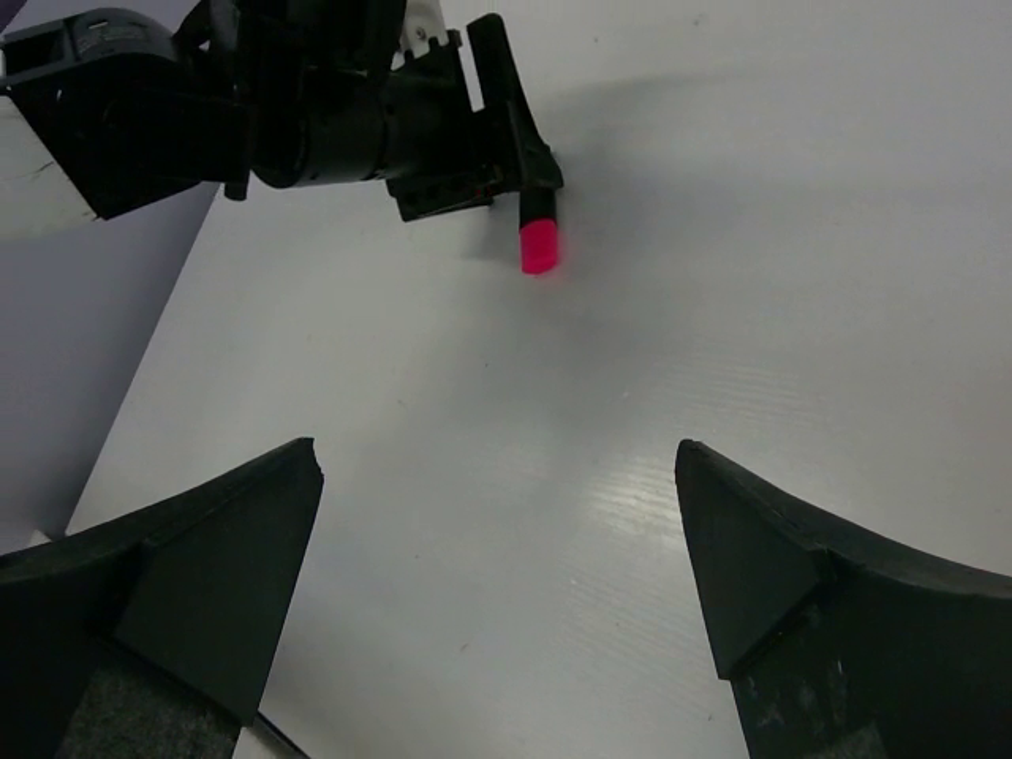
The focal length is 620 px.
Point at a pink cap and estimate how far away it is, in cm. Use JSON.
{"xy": [539, 237], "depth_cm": 42.0}
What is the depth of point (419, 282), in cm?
49.4
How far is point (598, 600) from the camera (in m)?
0.331
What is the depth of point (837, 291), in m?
0.317
